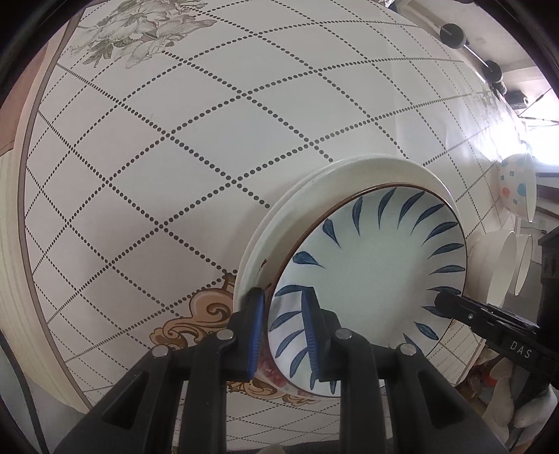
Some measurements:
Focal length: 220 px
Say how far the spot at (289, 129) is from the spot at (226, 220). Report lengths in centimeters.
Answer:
roughly 7.9 centimeters
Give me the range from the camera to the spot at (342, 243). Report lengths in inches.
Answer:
roughly 5.3 inches
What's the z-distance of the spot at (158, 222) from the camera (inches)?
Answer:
roughly 5.4 inches
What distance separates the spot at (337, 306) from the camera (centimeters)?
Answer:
roughly 14.9 centimeters
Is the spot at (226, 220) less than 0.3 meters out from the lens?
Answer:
yes
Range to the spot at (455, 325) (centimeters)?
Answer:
roughly 23.1 centimeters
